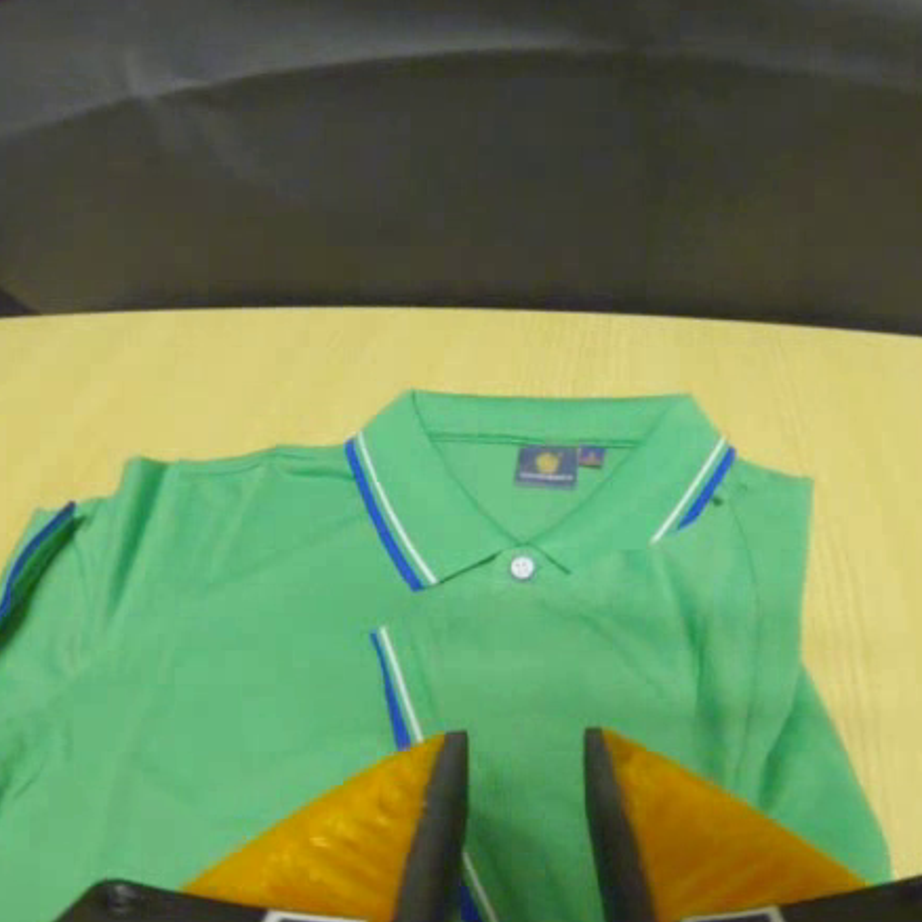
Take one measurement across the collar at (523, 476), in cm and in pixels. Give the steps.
Real span ≈ 17.8 cm
Edges: (362, 495), (732, 452)
Apparent span = √((732 - 362)² + (495 - 452)²) = 372 px
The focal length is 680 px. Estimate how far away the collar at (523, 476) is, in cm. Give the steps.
Depth = focal length · real span / apparent span = 680 · 17.8 / 372 = 32.5 cm
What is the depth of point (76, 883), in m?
0.154
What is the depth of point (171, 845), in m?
0.168
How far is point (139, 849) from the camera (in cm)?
16.5
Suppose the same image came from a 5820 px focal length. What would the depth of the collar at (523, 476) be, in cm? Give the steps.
Depth = focal length · real span / apparent span = 5820 · 17.8 / 372 = 278.5 cm
